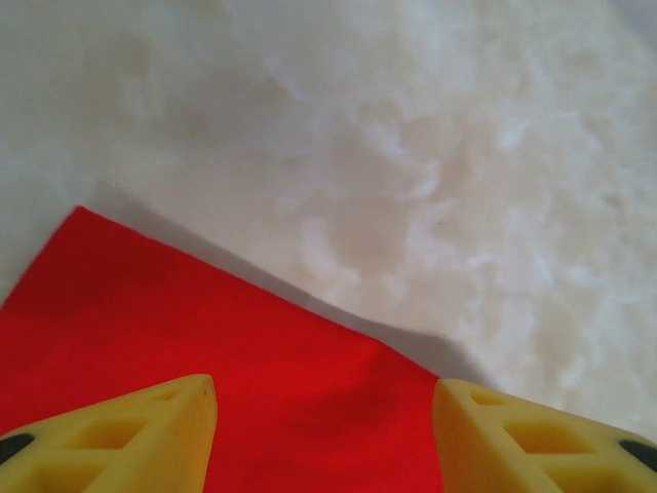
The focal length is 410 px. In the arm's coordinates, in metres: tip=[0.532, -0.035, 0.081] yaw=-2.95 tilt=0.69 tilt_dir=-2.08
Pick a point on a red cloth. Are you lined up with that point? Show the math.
Red cloth: at (115, 313)
Going straight down, the gripper lands at: (250, 354)
Offset right in the image ≈ -0.043 m
Offset up in the image ≈ 0.015 m
Image right, in the arm's axes = (cos(yaw), sin(yaw)) = (cos(-2.95), sin(-2.95)) = (-0.982, -0.190)
Image up, in the arm's axes = (-sin(yaw), cos(yaw)) = (0.190, -0.982)
Move = offset right × image right + offset up × image up = -0.043 × (-0.982, -0.190) + 0.015 × (0.190, -0.982) = (0.045, -0.007) m
New position = tip + move = (0.532, -0.035) + (0.045, -0.007) = (0.577, -0.042) m
Distance to move = √(0.045² + (-0.007)²) = 0.046 m
Lined up (within 0.02 m)? 0.046 ≥ 0.02, so no
